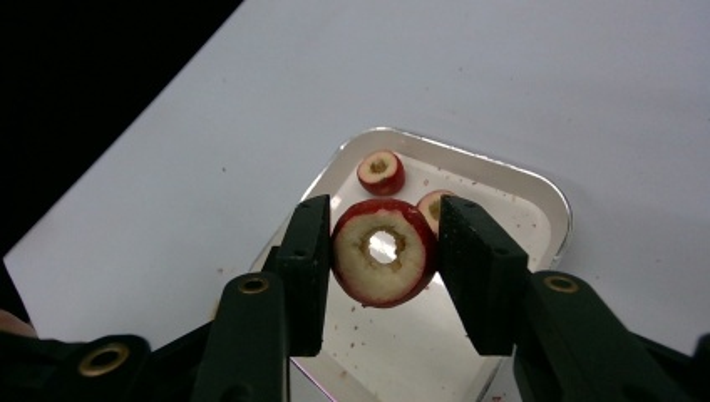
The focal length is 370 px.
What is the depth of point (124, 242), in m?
0.34
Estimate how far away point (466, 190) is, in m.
0.22
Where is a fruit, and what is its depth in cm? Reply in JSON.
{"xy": [382, 275], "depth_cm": 8.1}
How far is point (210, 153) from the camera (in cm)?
35.2
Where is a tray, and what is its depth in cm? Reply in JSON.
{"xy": [397, 355], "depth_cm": 18.6}
